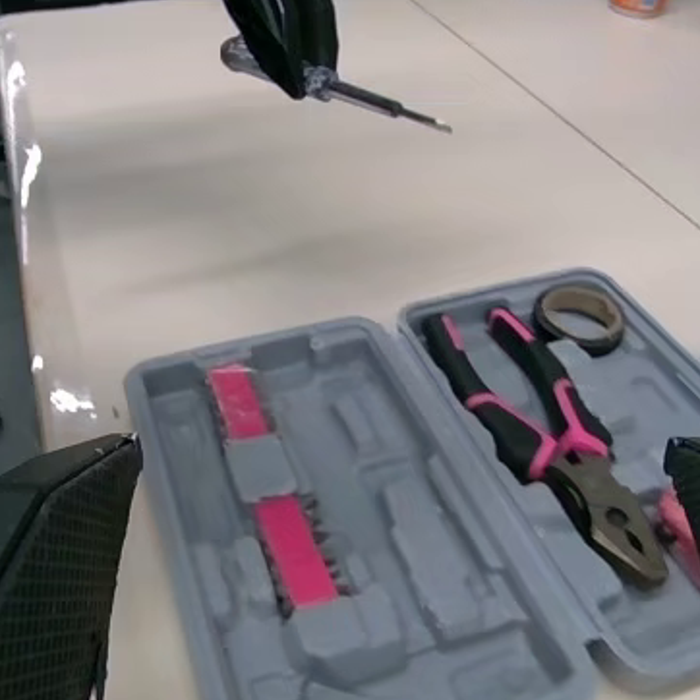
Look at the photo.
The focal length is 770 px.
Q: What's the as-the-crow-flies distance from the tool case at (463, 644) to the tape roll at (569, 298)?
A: 19.7 centimetres
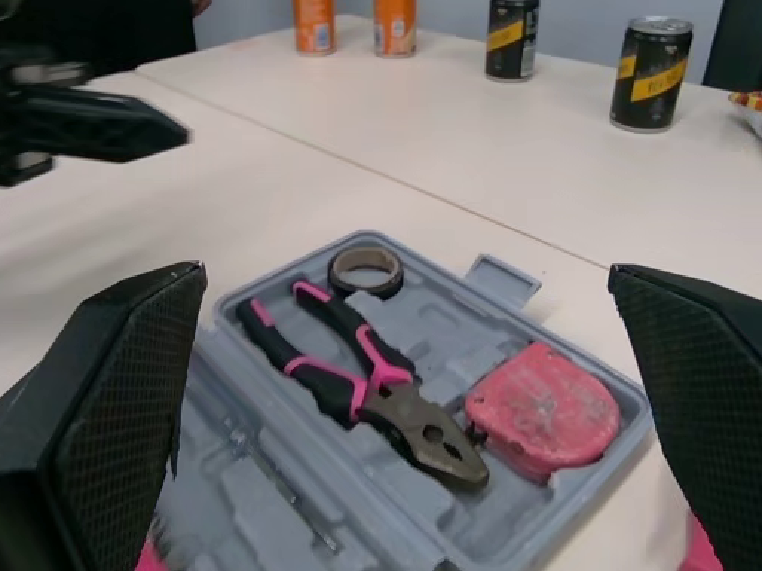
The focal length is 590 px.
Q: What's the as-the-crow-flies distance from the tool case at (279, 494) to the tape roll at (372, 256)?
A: 16.3 centimetres
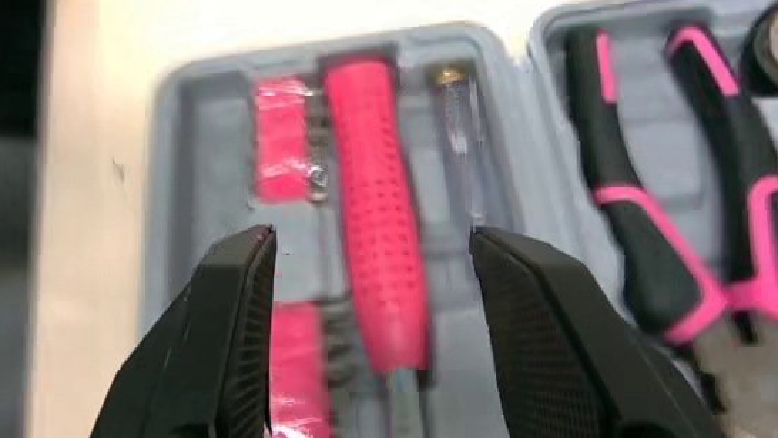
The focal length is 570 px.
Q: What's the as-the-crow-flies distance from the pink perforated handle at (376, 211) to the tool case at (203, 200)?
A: 6.2 centimetres
